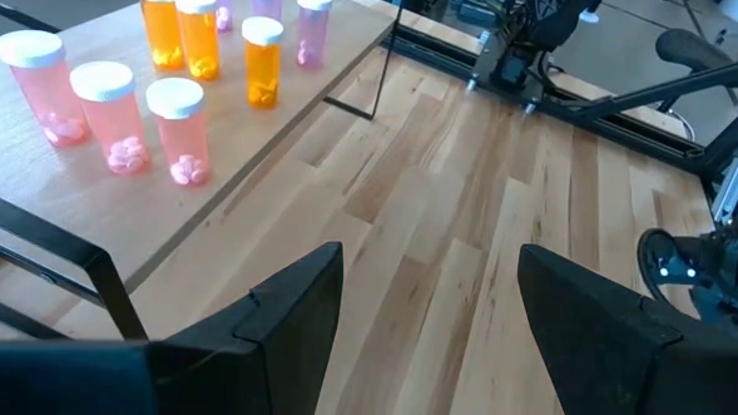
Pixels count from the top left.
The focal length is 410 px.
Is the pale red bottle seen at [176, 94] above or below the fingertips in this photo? above
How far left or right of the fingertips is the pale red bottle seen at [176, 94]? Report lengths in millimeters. left: 126 millimeters
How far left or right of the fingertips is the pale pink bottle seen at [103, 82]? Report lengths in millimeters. left: 159 millimeters
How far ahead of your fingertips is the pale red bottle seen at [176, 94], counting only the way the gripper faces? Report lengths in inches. roughly 4.5 inches
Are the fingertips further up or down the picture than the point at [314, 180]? down
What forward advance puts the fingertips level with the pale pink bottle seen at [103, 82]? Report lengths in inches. roughly 4.3 inches
